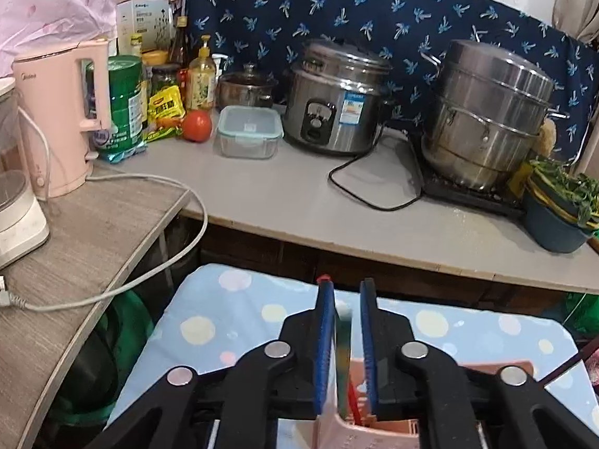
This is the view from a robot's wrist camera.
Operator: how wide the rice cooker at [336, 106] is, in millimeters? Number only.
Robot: 218
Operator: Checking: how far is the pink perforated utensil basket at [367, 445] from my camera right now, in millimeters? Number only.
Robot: 200
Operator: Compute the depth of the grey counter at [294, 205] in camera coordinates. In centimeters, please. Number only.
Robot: 57.8
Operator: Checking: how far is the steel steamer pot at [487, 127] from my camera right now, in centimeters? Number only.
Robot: 61.2
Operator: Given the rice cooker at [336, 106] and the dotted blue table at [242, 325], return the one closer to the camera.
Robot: dotted blue table
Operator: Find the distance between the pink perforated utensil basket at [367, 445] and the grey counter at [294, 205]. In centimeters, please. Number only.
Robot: 43.6
